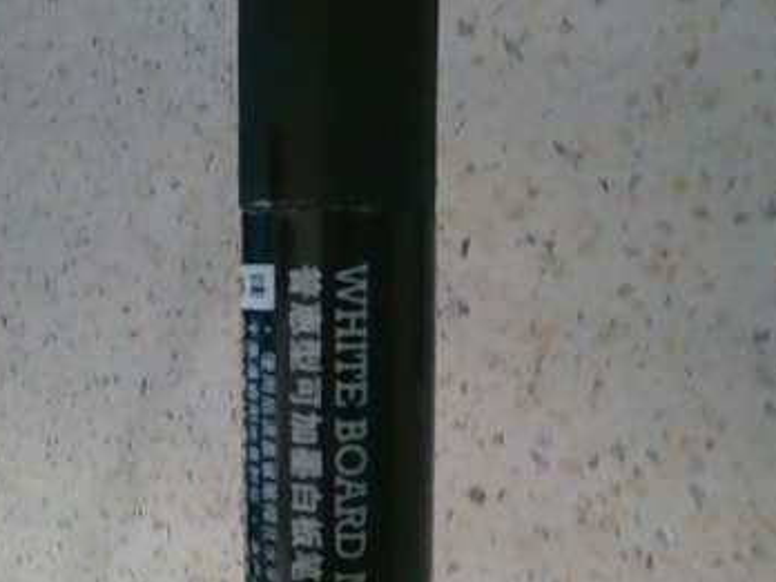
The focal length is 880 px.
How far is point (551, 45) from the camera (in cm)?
15.7
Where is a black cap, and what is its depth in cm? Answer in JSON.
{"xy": [333, 34], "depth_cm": 6.2}
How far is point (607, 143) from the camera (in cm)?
15.1
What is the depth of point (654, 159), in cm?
14.6
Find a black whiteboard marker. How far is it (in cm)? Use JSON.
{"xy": [333, 525], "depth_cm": 6.6}
